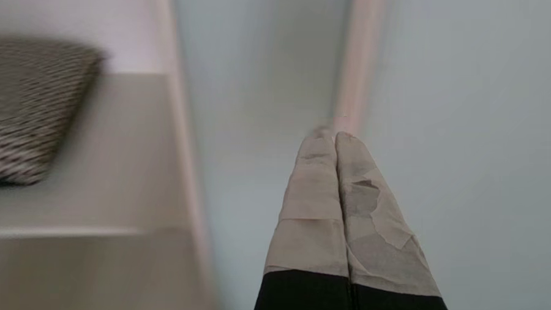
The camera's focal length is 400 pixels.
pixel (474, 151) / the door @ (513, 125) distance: 0.050 meters.
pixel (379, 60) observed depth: 0.365 meters.
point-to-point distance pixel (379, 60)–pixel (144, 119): 0.602 meters.
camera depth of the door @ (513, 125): 0.428 meters.
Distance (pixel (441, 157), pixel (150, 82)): 0.711 meters.
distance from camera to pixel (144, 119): 0.841 meters.
